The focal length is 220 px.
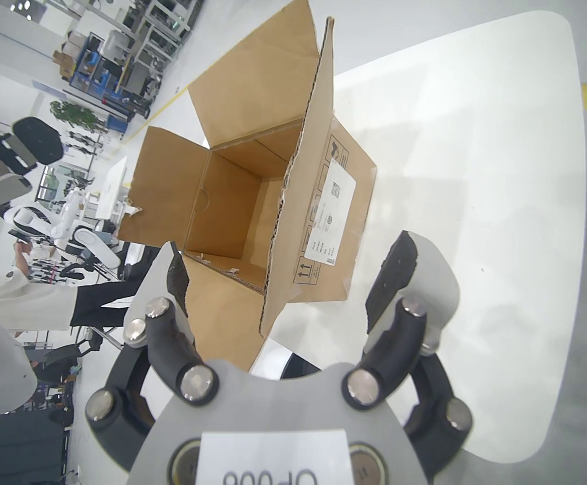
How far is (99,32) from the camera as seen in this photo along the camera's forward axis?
4226 millimetres

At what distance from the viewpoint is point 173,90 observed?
3.755 metres

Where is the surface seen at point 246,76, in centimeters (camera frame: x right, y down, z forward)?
(-5.5, -22.8, 30.9)

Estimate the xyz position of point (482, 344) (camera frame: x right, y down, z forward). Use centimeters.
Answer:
(23.4, 13.0, 24.0)

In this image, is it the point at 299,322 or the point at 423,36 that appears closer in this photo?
the point at 299,322

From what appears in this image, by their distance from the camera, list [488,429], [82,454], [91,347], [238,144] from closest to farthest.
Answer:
1. [488,429]
2. [238,144]
3. [91,347]
4. [82,454]

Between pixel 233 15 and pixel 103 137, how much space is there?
16.060 ft

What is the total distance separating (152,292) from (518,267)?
355 millimetres

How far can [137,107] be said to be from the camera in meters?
4.657

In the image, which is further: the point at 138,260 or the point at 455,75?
the point at 138,260

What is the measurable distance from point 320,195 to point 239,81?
227 millimetres

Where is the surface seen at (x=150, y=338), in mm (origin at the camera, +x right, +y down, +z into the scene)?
(-45, 35, 72)

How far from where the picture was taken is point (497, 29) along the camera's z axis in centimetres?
27.7

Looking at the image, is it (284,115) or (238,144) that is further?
(238,144)

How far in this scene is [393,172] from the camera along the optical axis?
1.156ft

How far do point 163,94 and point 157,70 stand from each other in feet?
2.951

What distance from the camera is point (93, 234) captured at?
1933mm

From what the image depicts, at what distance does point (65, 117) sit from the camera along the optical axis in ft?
16.221

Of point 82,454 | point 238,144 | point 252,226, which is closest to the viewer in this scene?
point 238,144

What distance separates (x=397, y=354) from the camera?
6.2 cm

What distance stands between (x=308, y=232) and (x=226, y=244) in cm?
32.2

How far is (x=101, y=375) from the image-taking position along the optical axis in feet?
9.995

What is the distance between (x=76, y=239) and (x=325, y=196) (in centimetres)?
247.7
